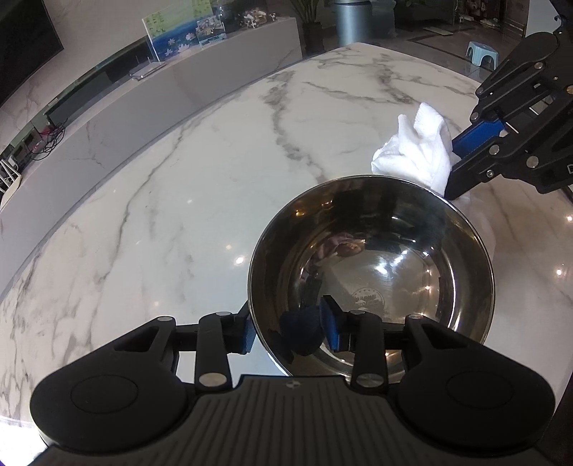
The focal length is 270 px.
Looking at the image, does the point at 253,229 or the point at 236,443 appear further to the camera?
the point at 253,229

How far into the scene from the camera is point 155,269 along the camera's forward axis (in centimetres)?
23.4

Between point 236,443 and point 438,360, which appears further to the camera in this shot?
point 438,360

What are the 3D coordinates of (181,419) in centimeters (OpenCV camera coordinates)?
(-2.4, 4.0, 4.5)

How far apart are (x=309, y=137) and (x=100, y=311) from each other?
30.4cm

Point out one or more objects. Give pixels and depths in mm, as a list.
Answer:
- shiny steel bowl [372,258]: 176 mm
- blue stool [482,52]: 1135 mm
- white marble table [179,200]: 278 mm
- grey bin [352,21]: 1239 mm
- cloth [415,150]: 146 mm

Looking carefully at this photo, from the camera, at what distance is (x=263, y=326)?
119 mm

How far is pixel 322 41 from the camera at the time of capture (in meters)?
1.41

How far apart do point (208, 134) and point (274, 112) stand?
0.10 metres

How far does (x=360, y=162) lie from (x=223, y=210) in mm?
149

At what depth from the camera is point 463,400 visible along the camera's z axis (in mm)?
45

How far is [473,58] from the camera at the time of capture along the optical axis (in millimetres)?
1231

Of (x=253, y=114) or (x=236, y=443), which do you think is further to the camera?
(x=253, y=114)

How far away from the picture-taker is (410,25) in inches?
67.72

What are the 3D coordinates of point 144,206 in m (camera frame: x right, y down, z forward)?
(-0.177, -0.039, 0.286)

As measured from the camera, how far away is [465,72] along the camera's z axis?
1.20 meters

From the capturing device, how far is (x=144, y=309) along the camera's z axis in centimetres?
21.3

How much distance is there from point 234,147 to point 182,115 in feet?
3.66
